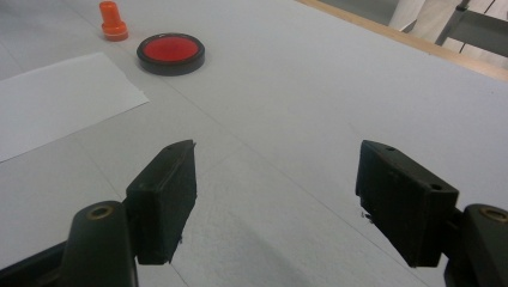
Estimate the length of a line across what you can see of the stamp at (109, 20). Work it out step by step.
Physical size ~ 2.1 cm
Endpoints: (101, 23), (120, 18)
Size in pixels = sqrt((120 - 101)**2 + (23 - 18)**2) = 20 px
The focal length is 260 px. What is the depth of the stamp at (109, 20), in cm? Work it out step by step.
Distance = focal length * physical size / size in pixels = 260 * 2.1 / 20 = 27.3 cm
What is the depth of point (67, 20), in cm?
32.1
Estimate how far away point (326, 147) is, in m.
0.207
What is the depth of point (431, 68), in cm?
31.0
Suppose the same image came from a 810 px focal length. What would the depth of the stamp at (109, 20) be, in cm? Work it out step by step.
Distance = focal length * physical size / size in pixels = 810 * 2.1 / 20 = 85.0 cm
